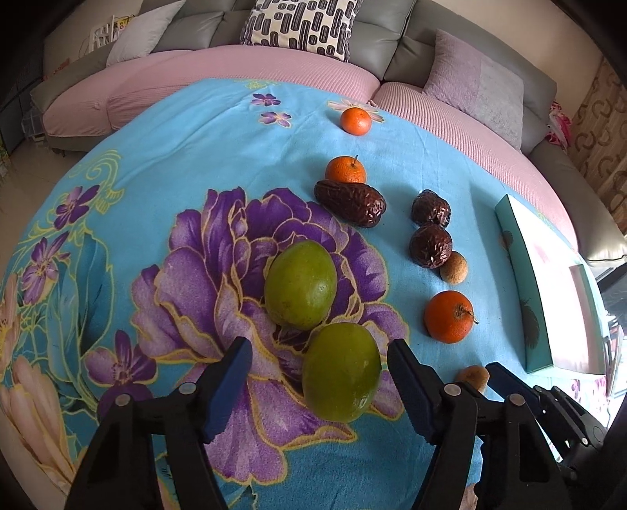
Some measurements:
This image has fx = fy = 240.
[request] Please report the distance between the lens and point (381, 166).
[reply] 8.9 inches.
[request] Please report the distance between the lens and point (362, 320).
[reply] 5.5 inches.
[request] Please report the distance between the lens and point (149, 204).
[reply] 5.5 inches.
